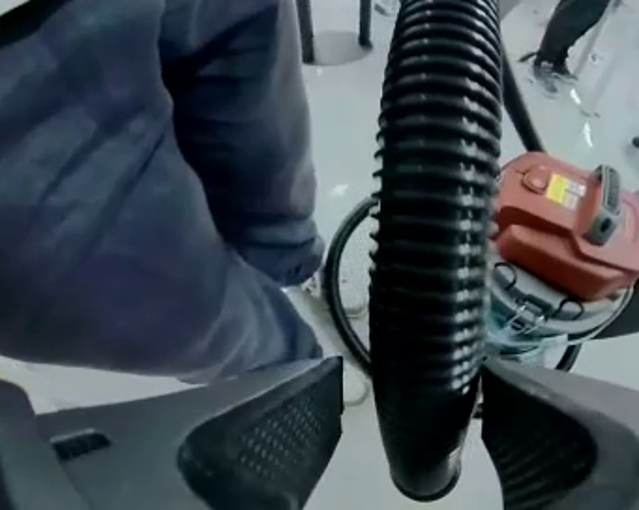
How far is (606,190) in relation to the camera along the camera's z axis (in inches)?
9.17

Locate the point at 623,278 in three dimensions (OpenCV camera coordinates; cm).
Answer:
(37.6, 4.3, 22.8)

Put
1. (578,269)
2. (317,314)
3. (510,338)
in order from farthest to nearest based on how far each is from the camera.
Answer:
(317,314)
(510,338)
(578,269)

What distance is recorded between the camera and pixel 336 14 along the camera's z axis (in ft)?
6.082

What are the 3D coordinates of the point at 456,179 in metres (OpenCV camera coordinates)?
(0.040, -0.023, 0.075)

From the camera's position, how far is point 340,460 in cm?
56.0

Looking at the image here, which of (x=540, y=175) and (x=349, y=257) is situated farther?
(x=349, y=257)

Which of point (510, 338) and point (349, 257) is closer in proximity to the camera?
point (510, 338)

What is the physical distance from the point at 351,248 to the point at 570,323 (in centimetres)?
56.9

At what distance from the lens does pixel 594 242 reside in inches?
9.52

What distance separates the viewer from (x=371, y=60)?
135.6cm

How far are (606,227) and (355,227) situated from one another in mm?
500

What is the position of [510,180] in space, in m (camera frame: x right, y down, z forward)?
(0.265, -0.103, 0.327)

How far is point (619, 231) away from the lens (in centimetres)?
23.6

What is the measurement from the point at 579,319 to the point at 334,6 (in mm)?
2840

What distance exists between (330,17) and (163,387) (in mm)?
2435

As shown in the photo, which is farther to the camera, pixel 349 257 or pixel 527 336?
pixel 349 257

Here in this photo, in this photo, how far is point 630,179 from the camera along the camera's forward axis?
2.404ft

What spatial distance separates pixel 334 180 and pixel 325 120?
34.6 cm

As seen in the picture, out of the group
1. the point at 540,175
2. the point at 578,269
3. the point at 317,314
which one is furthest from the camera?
the point at 317,314

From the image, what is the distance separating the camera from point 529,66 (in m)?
1.254

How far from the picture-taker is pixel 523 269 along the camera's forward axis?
325 millimetres

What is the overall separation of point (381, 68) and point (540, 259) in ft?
4.683
